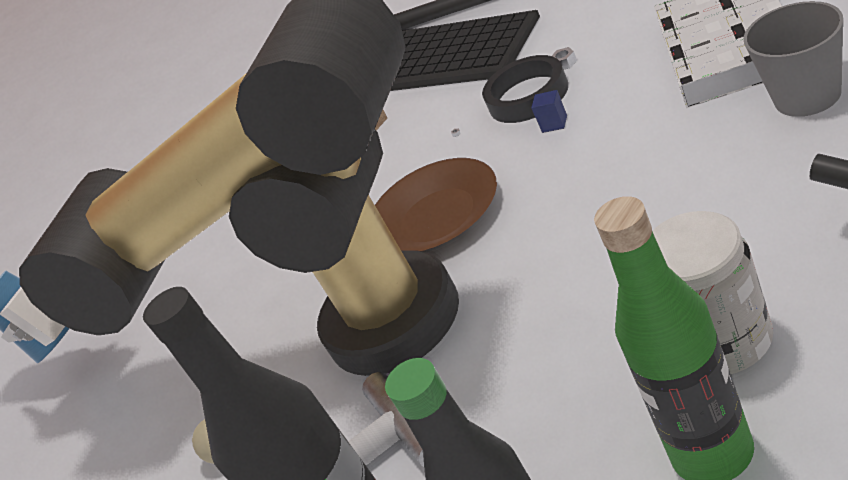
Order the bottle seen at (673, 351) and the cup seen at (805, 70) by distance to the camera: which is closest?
the bottle
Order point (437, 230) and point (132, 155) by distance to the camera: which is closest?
point (437, 230)
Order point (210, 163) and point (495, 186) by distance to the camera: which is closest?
point (210, 163)
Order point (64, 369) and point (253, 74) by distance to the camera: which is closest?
point (253, 74)
